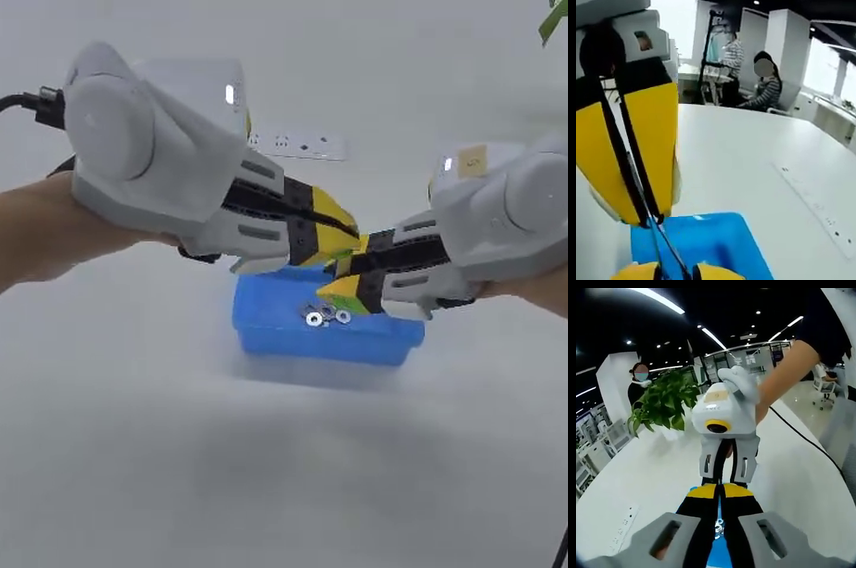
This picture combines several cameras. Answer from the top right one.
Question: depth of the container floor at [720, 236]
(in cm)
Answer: 21.1cm

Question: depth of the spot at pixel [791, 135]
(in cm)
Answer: 71.9cm

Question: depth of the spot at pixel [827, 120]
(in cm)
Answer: 277.7cm

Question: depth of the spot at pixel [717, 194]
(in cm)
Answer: 31.5cm

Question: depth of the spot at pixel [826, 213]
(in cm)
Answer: 32.5cm

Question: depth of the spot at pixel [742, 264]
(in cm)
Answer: 17.9cm

